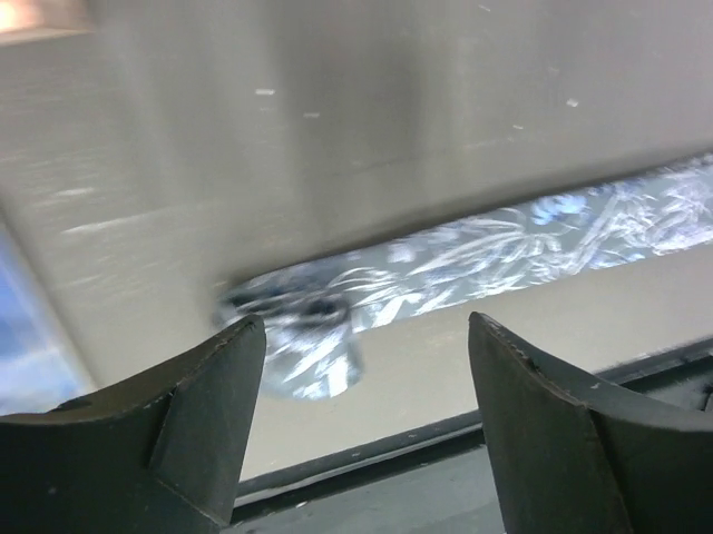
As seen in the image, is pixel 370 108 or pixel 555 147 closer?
pixel 370 108

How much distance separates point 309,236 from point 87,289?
0.106 metres

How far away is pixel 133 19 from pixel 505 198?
183mm

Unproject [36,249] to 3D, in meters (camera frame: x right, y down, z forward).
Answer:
(-0.142, -0.008, 0.187)

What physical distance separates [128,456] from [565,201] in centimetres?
22.5

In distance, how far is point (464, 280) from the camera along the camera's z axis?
0.234 m

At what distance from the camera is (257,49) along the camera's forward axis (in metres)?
0.172

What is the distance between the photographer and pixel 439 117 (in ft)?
0.661

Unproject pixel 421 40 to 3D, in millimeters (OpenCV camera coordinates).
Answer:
(25, -97, 185)

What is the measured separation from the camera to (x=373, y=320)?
23.6 cm

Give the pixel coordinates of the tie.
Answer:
(501, 251)

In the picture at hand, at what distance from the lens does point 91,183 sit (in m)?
0.180

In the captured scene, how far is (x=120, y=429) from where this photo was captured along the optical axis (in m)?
0.064

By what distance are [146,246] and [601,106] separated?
231 mm

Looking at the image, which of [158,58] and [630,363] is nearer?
[158,58]

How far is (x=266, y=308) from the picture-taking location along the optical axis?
0.680 ft

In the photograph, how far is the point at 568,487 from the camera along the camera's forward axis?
2.92 inches

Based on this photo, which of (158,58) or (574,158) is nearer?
(158,58)
